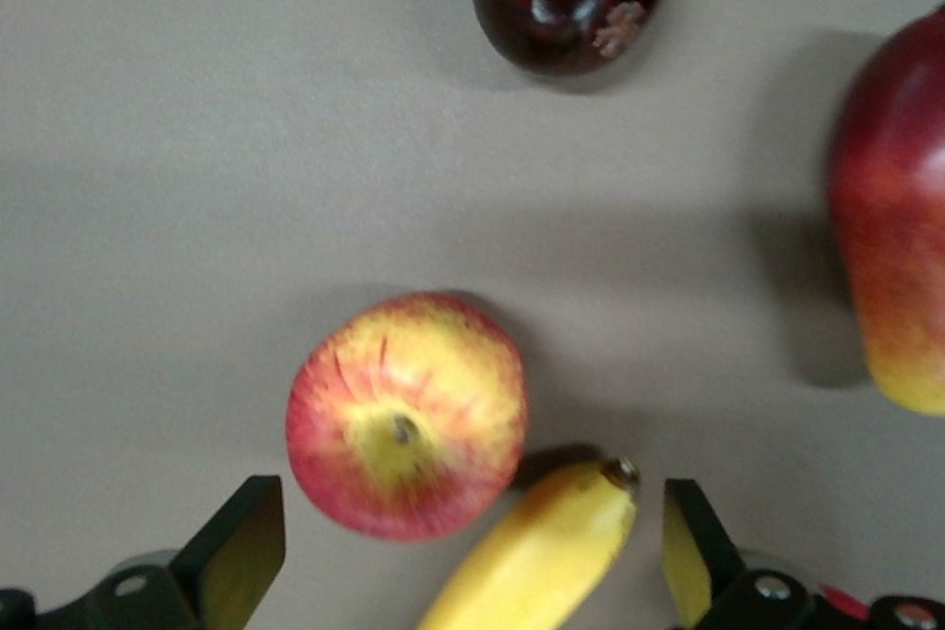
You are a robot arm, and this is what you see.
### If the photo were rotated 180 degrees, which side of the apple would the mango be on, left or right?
Left.

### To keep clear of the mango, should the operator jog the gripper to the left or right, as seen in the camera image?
Left.

